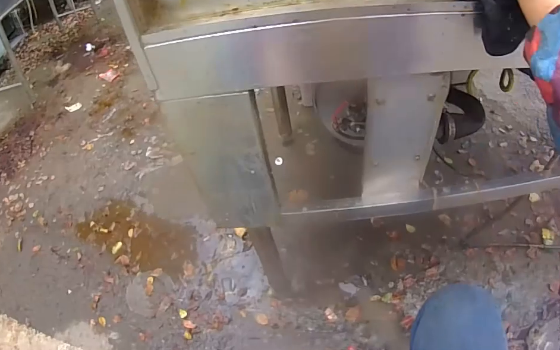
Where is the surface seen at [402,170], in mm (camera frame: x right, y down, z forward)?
(195, -5, 560)

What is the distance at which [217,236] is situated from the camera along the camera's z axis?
1.15 metres

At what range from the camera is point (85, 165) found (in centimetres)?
147.7

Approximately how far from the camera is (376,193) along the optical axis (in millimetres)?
601

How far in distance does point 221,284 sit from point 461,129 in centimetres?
78.1

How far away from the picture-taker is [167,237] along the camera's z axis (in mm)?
1169

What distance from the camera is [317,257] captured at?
1.04 meters

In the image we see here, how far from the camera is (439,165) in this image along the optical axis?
1.18 metres

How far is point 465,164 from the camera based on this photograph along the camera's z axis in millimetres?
1173

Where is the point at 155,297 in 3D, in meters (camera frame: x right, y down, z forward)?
(-0.385, 0.382, 1.026)

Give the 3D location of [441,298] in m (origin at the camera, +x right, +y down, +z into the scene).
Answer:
(0.256, 0.209, 0.527)

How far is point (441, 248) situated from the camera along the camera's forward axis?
0.99 m

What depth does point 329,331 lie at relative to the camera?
35.05 inches

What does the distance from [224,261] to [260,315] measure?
0.690 feet
